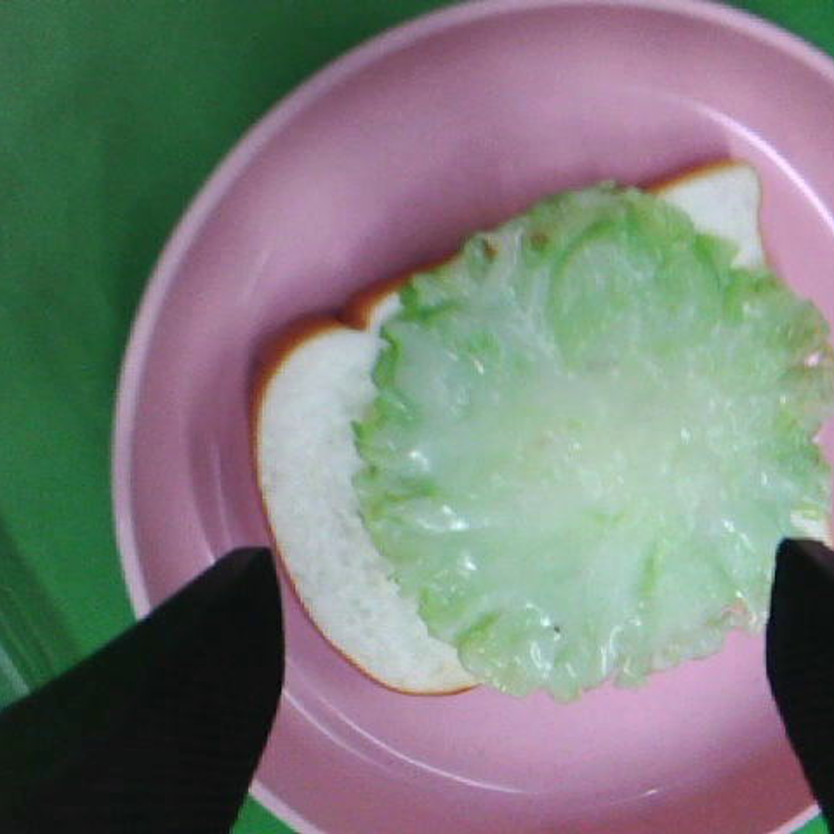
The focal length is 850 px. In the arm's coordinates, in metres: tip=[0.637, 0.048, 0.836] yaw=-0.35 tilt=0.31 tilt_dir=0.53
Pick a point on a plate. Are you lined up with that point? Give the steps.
Plate: pixel (478, 108)
Where the gripper would land: (452, 480)
Error right in the image ≈ 0.008 m
Error up in the image ≈ 0.082 m
Image right, in the arm's axes = (cos(yaw), sin(yaw)) = (cos(-0.35), sin(-0.35)) = (0.939, -0.343)
Image up, in the arm's axes = (-sin(yaw), cos(yaw)) = (0.343, 0.939)
Move = error right × image right + error up × image up = 0.008 × (0.939, -0.343) + 0.082 × (0.343, 0.939) = (0.036, 0.074) m
Goal = tip + move = (0.637, 0.048) + (0.036, 0.074) = (0.673, 0.122) m
Distance to move = √(0.036² + 0.074²) = 0.082 m
Lined up (within 0.02 m)? 0.082 ≥ 0.02, so no
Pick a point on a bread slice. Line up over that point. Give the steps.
Bread slice: pixel (315, 381)
Where the gripper would land: (452, 480)
Error right in the image ≈ -0.029 m
Error up in the image ≈ 0.021 m
Image right, in the arm's axes = (cos(yaw), sin(yaw)) = (cos(-0.35), sin(-0.35)) = (0.939, -0.343)
Image up, in the arm's axes = (-sin(yaw), cos(yaw)) = (0.343, 0.939)
Move = error right × image right + error up × image up = -0.029 × (0.939, -0.343) + 0.021 × (0.343, 0.939) = (-0.020, 0.030) m
Goal = tip + move = (0.637, 0.048) + (-0.020, 0.030) = (0.617, 0.078) m
Distance to move = √((-0.020)² + 0.030²) = 0.036 m
Lined up already (within 0.02 m)? 0.036 ≥ 0.02, so no
